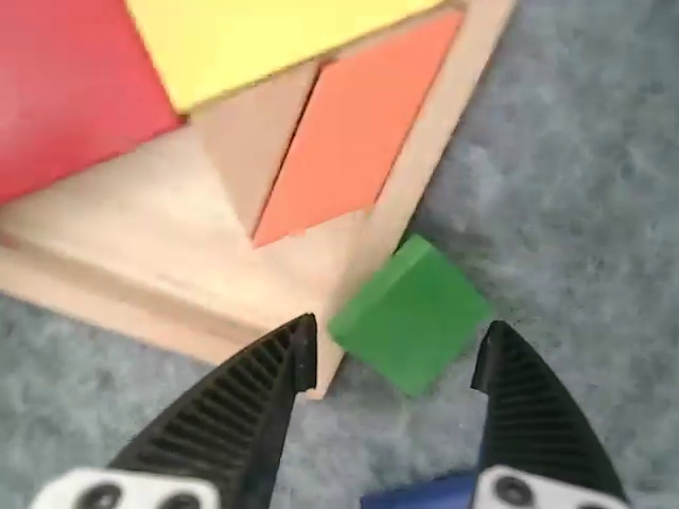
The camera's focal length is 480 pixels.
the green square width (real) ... 0.035 meters.
